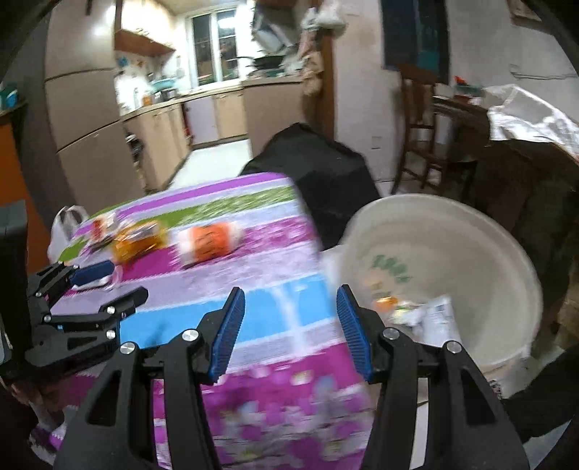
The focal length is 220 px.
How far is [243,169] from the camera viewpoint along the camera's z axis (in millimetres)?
1370

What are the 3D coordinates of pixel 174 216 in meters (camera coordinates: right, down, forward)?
(-0.221, -0.042, 0.377)

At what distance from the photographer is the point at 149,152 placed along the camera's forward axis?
137.1cm

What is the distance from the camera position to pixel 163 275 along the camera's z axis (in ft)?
0.869

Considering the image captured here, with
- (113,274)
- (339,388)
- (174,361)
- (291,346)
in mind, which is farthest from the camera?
(113,274)

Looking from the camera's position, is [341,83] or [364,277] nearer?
[364,277]

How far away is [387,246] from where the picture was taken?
304 mm

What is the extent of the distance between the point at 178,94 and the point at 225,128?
0.863 meters

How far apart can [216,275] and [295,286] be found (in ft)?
0.323

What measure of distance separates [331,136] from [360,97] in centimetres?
33.4

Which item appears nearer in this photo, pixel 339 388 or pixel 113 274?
pixel 339 388

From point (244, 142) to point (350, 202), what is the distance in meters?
2.125

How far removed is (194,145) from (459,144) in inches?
118.13

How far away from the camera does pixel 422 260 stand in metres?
0.307

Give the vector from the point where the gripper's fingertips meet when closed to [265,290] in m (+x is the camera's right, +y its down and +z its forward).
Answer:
(-0.031, 0.022, 0.112)

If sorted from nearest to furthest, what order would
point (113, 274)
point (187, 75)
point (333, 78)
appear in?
point (113, 274), point (333, 78), point (187, 75)

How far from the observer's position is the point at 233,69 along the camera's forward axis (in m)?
2.527

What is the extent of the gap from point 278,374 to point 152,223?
11.11 inches

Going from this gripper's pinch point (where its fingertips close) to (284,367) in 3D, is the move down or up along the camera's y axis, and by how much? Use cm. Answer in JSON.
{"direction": "down", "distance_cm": 7.7}

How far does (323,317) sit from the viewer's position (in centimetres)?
21.0

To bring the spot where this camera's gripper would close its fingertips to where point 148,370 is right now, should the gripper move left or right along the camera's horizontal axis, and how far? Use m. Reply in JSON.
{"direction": "left", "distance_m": 0.056}

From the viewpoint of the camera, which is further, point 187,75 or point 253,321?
point 187,75

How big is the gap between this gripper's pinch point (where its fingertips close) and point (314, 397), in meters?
0.098

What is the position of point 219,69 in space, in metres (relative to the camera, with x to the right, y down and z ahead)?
(-1.083, -2.511, 2.463)

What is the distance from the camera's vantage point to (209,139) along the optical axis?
2.667 meters

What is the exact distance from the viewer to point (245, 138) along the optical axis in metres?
2.761

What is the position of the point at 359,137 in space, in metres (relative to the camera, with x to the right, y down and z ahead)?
(0.451, -0.674, 1.331)
